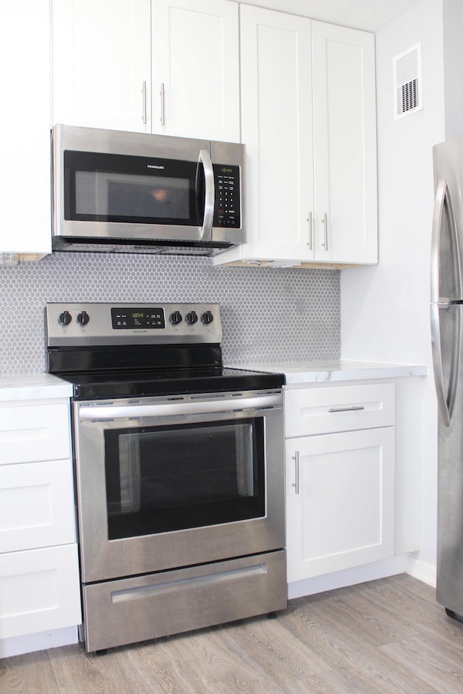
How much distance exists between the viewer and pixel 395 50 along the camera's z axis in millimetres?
2673

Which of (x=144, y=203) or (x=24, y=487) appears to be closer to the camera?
(x=24, y=487)

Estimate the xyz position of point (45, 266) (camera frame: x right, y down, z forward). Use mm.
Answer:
(-755, -328, 2475)

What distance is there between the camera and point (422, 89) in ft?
8.31

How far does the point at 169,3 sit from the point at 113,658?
2.38 meters

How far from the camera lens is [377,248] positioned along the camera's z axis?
2837 millimetres

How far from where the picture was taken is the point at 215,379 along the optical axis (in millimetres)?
2110

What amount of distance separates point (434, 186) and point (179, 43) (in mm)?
1133

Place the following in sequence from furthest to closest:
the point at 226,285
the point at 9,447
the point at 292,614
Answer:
the point at 226,285 → the point at 292,614 → the point at 9,447

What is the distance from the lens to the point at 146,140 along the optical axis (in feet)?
7.58

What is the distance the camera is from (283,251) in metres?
2.60

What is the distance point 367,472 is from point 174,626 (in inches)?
37.6

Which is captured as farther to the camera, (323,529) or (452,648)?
(323,529)

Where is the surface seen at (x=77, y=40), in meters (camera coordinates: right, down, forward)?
(-0.56, -1.12, 2.23)

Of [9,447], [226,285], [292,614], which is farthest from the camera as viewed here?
[226,285]

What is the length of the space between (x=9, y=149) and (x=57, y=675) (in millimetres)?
1743

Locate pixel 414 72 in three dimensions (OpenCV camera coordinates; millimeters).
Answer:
(768, -1153, 2564)

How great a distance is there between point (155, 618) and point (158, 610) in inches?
1.1

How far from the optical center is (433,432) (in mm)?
2523

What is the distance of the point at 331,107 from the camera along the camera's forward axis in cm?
272

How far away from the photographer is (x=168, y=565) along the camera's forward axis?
6.76 ft

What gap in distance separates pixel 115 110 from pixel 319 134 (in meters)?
0.91

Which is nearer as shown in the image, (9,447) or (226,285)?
(9,447)
